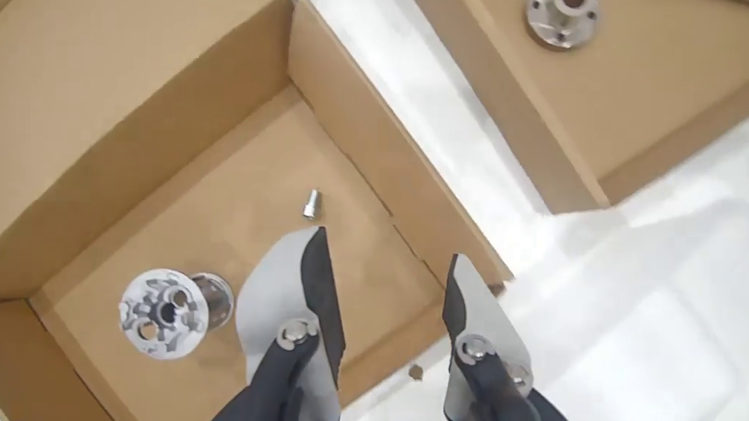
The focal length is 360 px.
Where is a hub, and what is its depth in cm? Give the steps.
Pixel: (163, 315)
Edges: (143, 273), (202, 339)
Span in the image = sqrt((202 - 143)^2 + (339 - 273)^2) = 89 px
Actual span: about 5.8 cm
Distance from the camera = focal length * actual span / span in the image = 360 * 5.8 / 89 = 23.5 cm
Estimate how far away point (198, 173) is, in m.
0.282
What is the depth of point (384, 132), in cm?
21.1
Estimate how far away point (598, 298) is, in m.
0.280
